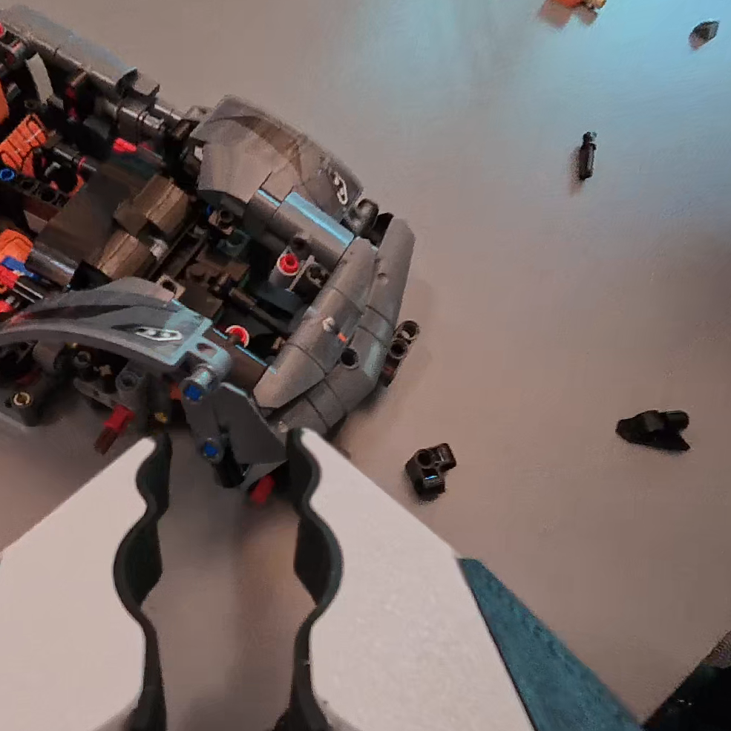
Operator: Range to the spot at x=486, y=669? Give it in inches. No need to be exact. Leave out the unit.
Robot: 3
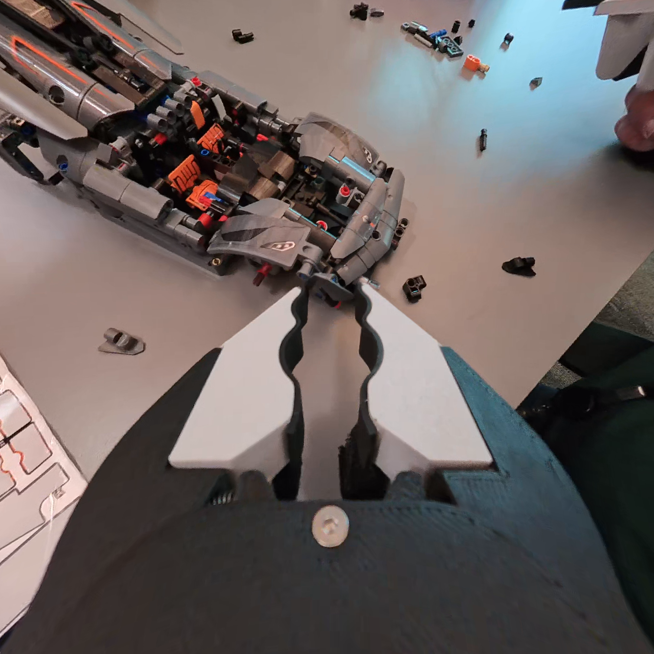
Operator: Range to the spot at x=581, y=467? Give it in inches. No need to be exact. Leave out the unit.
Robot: 8
